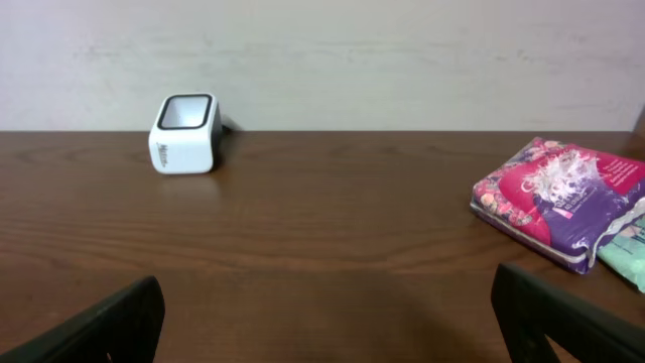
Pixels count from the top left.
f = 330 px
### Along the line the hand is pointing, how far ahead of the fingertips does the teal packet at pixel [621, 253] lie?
0.179 m

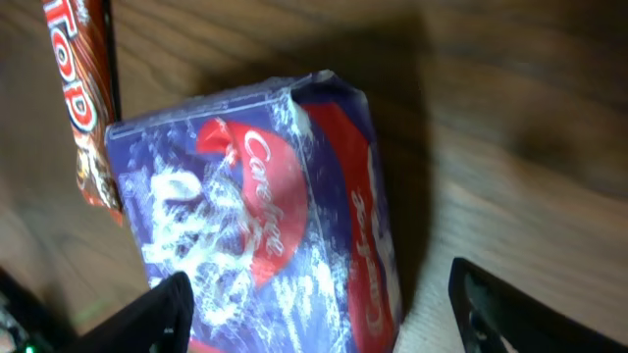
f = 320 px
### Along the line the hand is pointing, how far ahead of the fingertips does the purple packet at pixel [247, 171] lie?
0.021 m

